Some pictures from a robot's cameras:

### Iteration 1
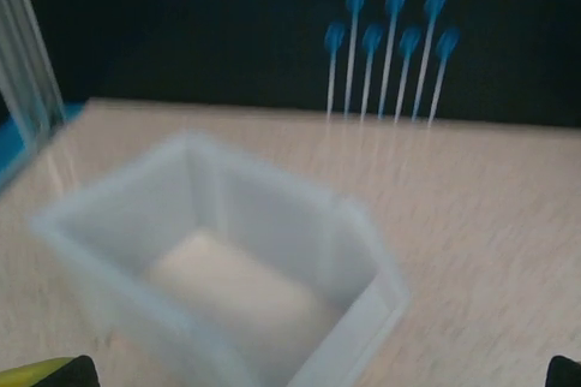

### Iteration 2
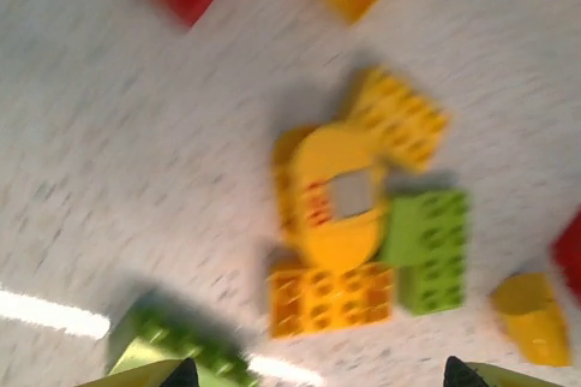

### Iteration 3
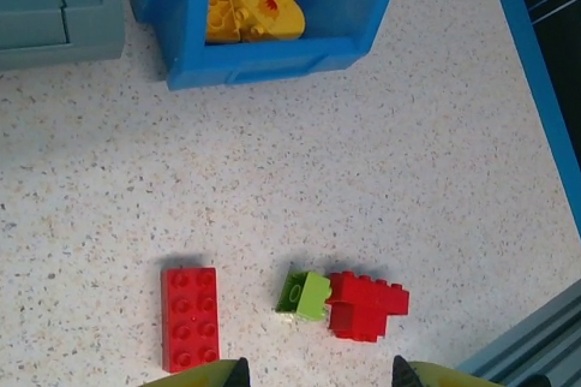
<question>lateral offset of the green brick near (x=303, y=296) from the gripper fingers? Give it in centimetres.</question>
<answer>left 1.3</answer>
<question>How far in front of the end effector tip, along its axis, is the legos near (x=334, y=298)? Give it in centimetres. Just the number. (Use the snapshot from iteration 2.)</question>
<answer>10.9</answer>
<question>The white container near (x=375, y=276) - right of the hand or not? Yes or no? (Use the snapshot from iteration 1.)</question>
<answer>yes</answer>
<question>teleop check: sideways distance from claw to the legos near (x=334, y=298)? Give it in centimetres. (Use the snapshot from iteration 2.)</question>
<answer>right 0.5</answer>
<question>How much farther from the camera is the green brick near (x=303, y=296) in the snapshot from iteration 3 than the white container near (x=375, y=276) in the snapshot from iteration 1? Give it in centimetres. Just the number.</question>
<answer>5.1</answer>
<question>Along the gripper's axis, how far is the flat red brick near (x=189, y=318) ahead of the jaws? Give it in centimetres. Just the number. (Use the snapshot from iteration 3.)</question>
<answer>16.2</answer>
